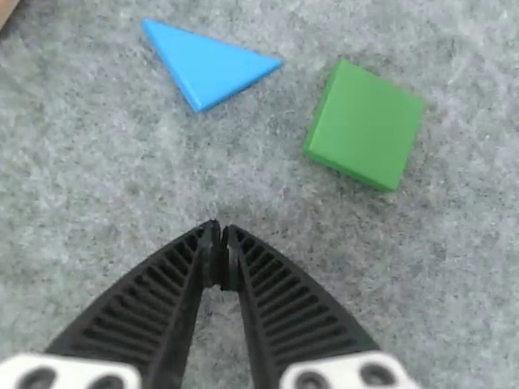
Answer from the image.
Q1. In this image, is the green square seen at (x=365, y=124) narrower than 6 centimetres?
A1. Yes

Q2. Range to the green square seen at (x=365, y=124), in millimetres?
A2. 143 millimetres

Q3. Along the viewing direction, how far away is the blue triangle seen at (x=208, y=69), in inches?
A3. 5.3 inches

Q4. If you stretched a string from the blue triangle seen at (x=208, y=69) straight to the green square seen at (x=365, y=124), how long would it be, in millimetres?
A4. 57 millimetres

